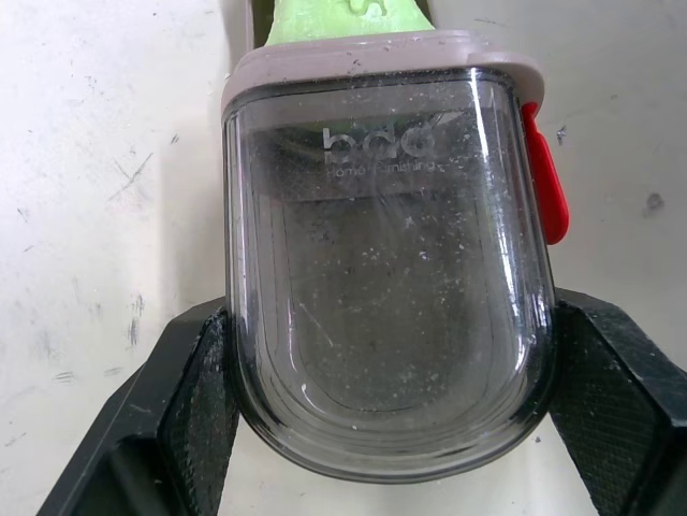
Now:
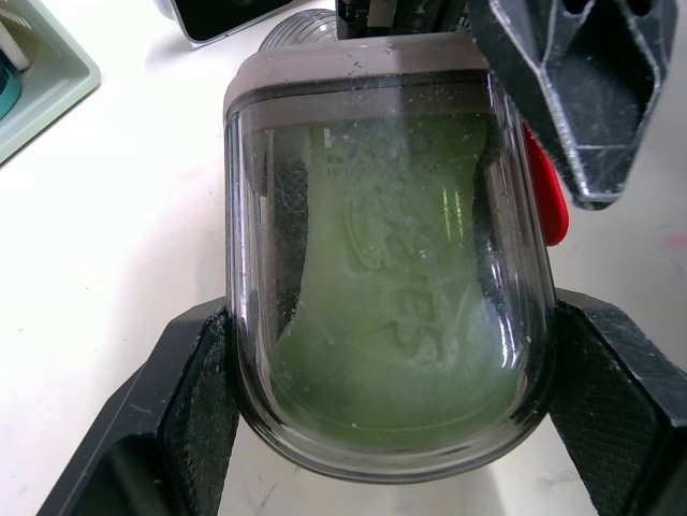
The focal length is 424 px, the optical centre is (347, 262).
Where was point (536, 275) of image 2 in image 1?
on the gripper
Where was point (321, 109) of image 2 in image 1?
moved
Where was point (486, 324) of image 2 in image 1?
moved
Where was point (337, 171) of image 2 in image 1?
moved
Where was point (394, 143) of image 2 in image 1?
moved
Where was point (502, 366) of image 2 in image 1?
moved
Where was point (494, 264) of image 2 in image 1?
moved
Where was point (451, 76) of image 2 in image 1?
moved
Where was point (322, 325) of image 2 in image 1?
moved
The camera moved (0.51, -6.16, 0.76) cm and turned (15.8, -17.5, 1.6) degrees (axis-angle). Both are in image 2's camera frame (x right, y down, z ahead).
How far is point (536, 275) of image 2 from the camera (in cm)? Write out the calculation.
Match in image 1: it moves with the camera, so can't triangulate
Depth ~ 7.9 cm
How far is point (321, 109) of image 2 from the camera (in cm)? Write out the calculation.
Match in image 1: it moved, so can't triangulate
Depth ~ 8.1 cm
